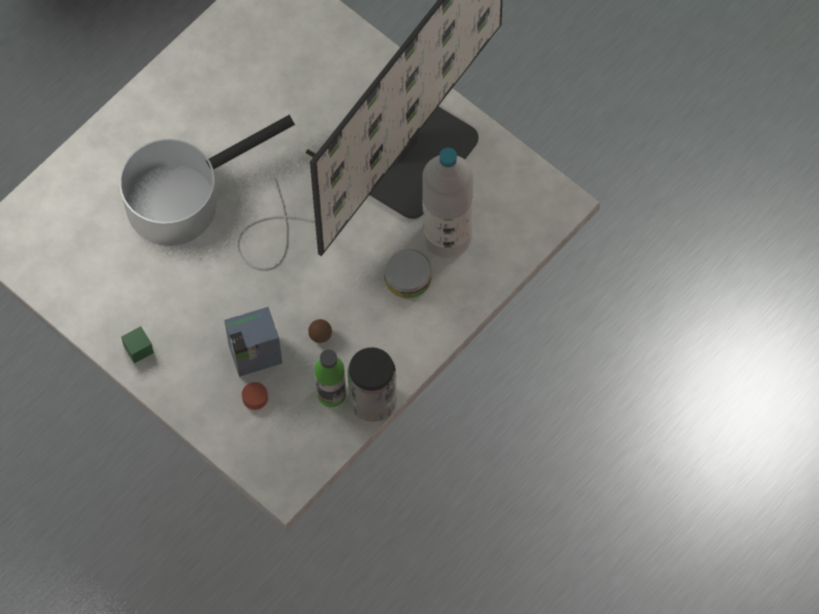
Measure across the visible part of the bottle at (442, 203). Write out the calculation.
True size: about 8.5 cm
Edges: (423, 203), (472, 203)
Size in the image = 472 - 423 = 49 px
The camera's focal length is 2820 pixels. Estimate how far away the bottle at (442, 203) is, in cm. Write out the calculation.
Distance = focal length * true size / size in the image = 2820 * 8.5 / 49 = 489.2 cm
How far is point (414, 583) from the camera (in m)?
5.784
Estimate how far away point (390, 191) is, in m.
5.111
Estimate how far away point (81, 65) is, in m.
6.302
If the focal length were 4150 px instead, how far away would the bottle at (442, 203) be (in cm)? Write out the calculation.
Distance = focal length * true size / size in the image = 4150 * 8.5 / 49 = 719.9 cm
